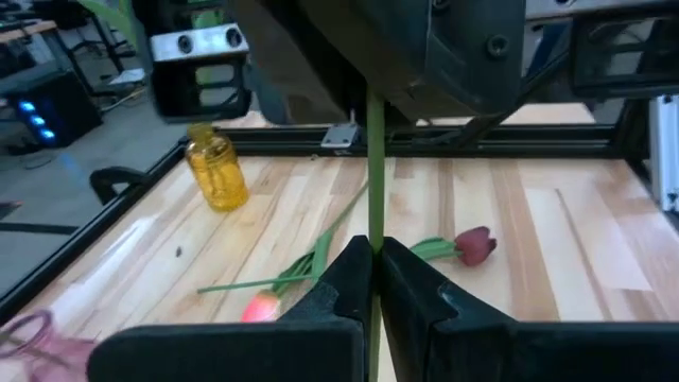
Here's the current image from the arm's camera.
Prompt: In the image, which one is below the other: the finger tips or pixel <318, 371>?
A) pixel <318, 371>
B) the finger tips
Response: A

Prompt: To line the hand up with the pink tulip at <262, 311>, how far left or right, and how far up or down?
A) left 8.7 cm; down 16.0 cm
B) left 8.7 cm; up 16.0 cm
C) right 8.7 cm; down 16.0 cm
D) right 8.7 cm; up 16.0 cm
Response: A

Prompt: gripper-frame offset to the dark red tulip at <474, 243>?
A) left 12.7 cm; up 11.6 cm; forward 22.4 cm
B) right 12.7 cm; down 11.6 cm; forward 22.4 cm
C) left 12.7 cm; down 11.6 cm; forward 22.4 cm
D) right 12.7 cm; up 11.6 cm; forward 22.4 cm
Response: B

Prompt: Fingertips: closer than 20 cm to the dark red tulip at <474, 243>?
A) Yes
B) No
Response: B

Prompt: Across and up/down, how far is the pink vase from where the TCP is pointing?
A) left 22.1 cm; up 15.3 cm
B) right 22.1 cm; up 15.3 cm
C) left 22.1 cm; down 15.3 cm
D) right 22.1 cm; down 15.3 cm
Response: C

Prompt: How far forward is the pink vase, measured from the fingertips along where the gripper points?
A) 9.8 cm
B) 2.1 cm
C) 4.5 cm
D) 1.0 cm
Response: A

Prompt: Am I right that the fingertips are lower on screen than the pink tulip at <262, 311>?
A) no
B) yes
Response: A

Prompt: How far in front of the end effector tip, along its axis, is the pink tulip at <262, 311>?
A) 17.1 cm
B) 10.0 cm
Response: A

